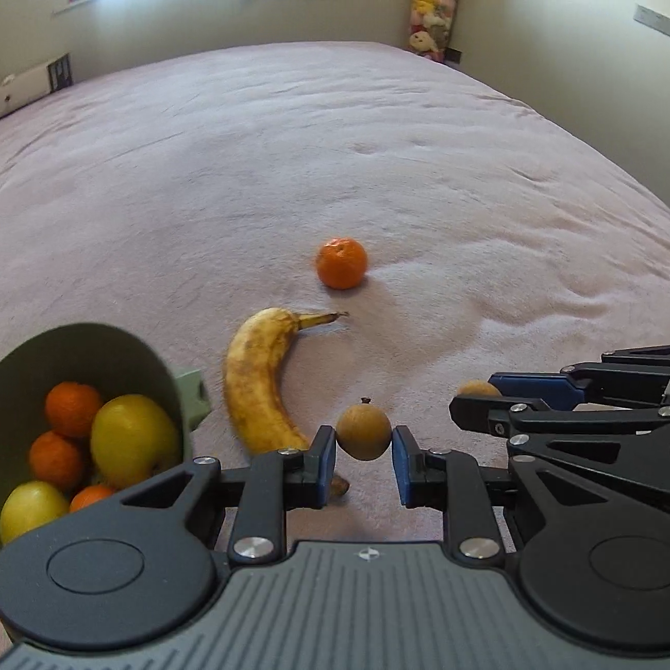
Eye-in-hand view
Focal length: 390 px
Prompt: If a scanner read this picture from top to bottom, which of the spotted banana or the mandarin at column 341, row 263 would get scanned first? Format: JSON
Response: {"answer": "the mandarin"}

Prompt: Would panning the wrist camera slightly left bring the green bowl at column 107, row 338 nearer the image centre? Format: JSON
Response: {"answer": "yes"}

